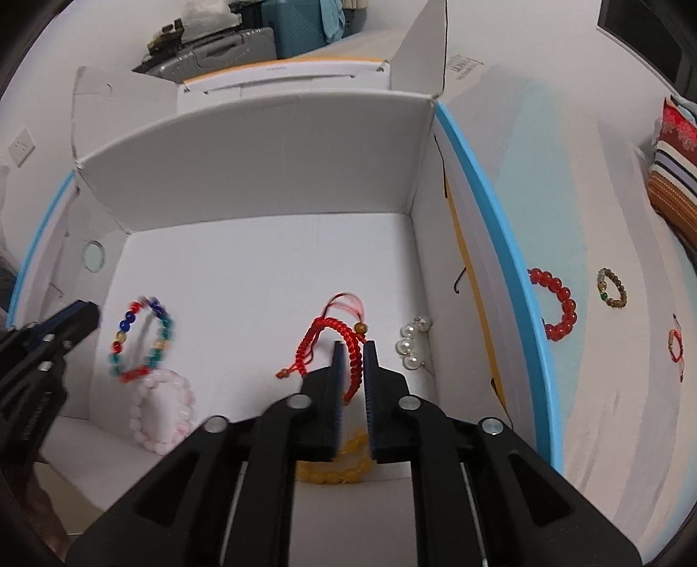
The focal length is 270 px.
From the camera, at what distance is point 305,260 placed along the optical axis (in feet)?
0.715

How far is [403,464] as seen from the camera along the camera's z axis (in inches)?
5.74

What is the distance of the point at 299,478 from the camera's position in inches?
5.47

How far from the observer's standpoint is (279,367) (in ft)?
0.576

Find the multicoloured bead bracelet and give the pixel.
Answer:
[142,340]

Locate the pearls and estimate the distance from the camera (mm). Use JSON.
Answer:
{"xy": [410, 345], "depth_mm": 182}

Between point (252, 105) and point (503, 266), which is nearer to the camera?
point (503, 266)

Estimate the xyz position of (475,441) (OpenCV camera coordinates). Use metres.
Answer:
(0.035, 0.045, 0.062)

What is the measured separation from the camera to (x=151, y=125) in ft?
0.442

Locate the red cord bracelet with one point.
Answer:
[355, 357]

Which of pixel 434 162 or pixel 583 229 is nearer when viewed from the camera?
pixel 434 162

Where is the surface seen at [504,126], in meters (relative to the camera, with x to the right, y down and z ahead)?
(0.297, -0.316, 0.410)

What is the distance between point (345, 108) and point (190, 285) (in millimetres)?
190

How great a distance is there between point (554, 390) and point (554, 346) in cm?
16.4

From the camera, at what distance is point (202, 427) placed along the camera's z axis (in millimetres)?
61

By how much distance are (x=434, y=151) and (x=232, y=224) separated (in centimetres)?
19.2

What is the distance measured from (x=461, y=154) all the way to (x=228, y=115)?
0.155 metres

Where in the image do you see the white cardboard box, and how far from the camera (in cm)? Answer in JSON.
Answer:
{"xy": [262, 144], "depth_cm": 17.2}

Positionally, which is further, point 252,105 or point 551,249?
point 551,249

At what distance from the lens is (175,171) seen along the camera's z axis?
0.178 metres

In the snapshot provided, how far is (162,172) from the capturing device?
0.574 ft
